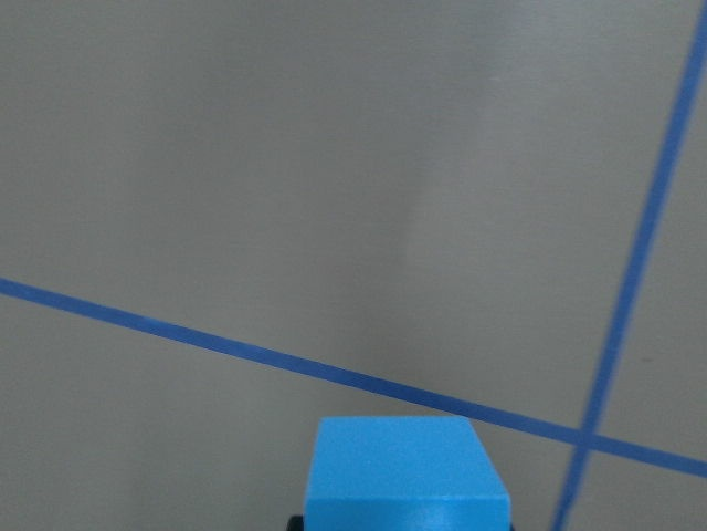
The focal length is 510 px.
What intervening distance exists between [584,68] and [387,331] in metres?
0.186

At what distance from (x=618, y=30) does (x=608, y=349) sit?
17.9 centimetres

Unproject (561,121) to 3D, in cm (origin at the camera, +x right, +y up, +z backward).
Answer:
(11.7, 8.0, -28.6)

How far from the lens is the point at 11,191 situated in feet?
1.047

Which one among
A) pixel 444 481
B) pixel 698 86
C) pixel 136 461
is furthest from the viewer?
pixel 136 461

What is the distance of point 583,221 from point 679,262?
0.059 metres

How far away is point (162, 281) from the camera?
31.8cm

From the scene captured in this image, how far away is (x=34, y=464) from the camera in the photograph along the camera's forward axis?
0.342 metres

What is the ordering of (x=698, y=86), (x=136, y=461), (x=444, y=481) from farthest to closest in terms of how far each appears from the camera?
(x=136, y=461) > (x=698, y=86) > (x=444, y=481)

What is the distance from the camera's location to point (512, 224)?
0.295 metres

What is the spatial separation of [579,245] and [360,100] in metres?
0.151

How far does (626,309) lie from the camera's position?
0.970 ft

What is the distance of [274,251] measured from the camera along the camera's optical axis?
31.0 cm

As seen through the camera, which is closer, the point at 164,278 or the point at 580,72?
the point at 580,72

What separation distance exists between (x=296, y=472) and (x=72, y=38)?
0.300 m

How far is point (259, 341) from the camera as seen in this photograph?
0.317 metres

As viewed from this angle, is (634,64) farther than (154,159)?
No

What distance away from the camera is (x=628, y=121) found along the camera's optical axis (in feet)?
0.929

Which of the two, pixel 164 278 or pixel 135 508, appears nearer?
pixel 164 278

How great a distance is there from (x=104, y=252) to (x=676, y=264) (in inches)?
13.45

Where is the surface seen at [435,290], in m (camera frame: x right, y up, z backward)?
(0.049, -0.016, -0.304)

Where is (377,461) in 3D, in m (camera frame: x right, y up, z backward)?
(0.006, -0.052, -0.134)

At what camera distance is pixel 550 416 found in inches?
12.09
